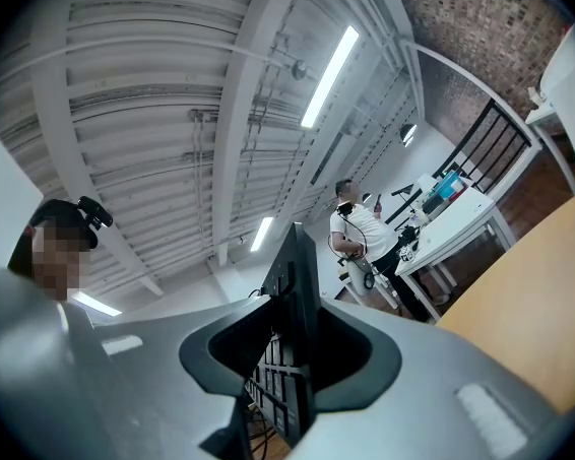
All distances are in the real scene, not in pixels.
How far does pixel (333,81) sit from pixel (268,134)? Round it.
~1.1 metres
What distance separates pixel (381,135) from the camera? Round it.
4.0 metres.
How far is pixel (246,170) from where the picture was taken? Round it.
2.3 metres, roughly.
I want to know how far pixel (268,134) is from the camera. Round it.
It's roughly 2.0 metres from the lens.
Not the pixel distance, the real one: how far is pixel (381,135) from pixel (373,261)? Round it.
Around 5.0 metres.
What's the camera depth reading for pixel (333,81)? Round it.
1.2 metres or so.
